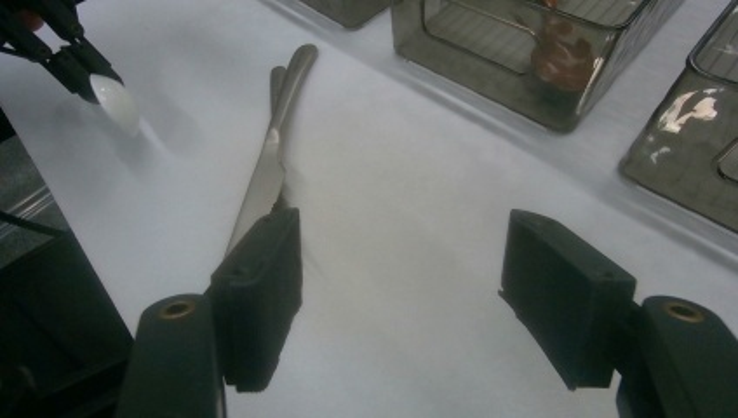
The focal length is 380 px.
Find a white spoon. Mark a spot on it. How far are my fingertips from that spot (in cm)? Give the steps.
Where the fingertips would meet: pixel (398, 231), depth ≈ 11.2 cm
White spoon: pixel (115, 101), depth ≈ 26.7 cm
Forward = object depth - fingertip depth = 26.7 - 11.2 = 15.5 cm
Right of the fingertips ≈ -18.9 cm
Down from the fingertips ≈ -8.3 cm
Straight-line distance = √(forward² + right² + down²) = √(15.5² + (-18.9)² + (-8.3)²) = 25.8 cm
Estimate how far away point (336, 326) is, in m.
0.199
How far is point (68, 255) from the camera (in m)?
0.263
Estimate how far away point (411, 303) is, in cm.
20.1
